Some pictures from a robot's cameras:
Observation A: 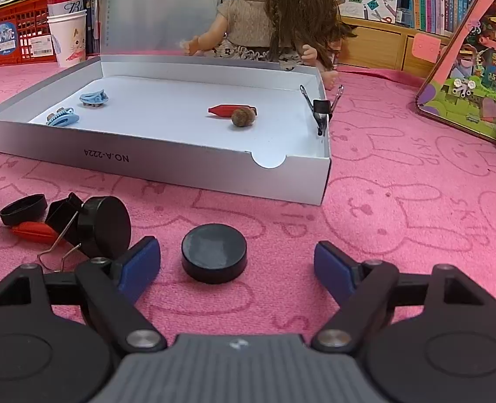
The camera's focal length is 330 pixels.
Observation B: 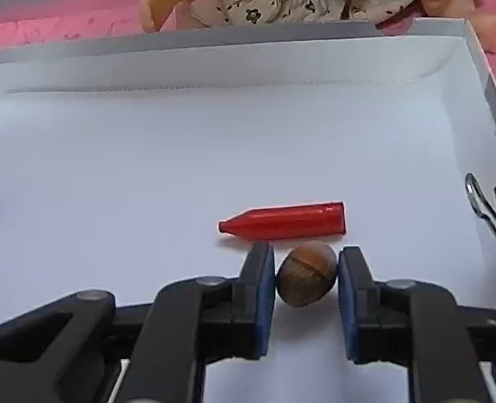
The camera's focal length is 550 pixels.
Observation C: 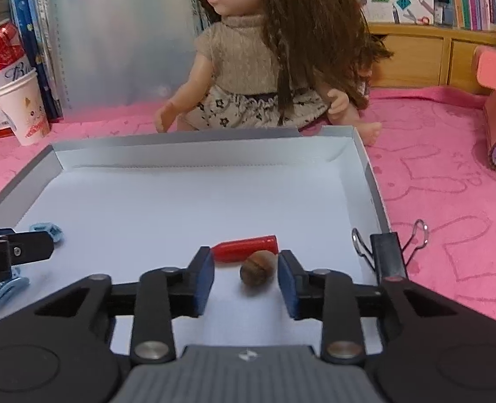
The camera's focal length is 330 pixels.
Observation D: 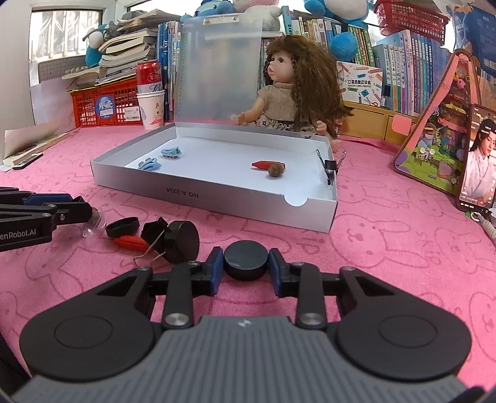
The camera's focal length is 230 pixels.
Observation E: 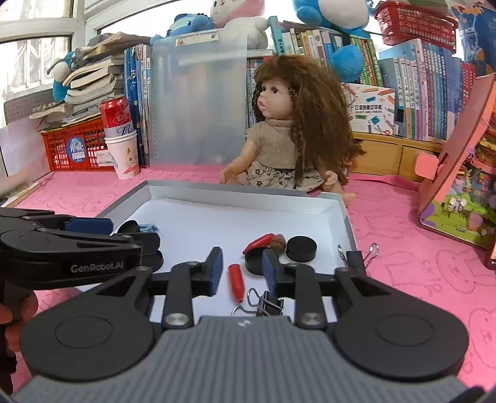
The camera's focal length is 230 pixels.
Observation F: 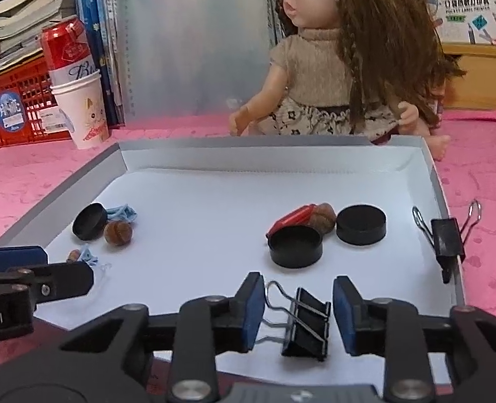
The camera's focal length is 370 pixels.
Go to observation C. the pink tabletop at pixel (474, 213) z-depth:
206 millimetres.
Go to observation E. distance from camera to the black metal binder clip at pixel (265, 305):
176 millimetres.
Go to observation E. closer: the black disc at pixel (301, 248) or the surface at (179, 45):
The black disc at pixel (301, 248).
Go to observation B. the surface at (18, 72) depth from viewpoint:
315 millimetres.
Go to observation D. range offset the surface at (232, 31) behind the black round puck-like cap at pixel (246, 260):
331 millimetres.
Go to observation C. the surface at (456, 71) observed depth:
340 millimetres.
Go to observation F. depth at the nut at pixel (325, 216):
242 millimetres.
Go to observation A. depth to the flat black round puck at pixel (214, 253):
161 millimetres.
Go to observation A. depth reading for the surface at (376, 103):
380 millimetres.
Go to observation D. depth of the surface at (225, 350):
45 millimetres.
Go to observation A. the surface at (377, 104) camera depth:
376 millimetres.
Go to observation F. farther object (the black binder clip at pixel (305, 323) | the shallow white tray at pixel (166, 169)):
The shallow white tray.
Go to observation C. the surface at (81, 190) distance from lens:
279 millimetres.
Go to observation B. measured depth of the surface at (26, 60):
309 millimetres.
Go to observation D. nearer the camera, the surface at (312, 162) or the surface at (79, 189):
The surface at (79, 189).
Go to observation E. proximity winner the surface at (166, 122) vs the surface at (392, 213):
The surface at (392, 213).
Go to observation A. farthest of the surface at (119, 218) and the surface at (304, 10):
The surface at (304, 10).
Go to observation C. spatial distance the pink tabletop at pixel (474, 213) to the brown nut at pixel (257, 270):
169 millimetres.
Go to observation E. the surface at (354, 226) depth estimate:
289 millimetres.
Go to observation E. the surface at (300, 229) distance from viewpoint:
283 millimetres.
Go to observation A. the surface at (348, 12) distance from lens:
458 millimetres.
